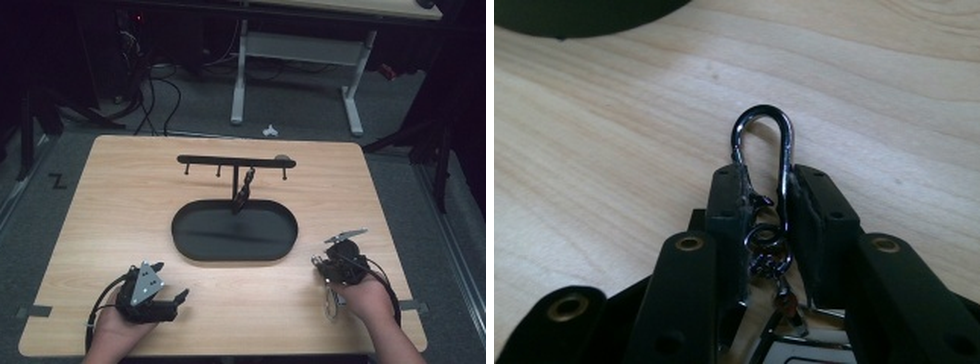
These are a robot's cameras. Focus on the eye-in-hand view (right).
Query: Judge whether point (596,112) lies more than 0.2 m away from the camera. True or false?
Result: False.
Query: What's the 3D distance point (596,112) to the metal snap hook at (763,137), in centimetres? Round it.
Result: 6
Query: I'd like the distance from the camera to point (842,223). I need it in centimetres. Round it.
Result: 7
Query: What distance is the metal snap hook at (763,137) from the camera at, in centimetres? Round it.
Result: 12
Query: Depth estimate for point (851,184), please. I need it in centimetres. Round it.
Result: 11
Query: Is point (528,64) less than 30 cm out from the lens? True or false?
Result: True.
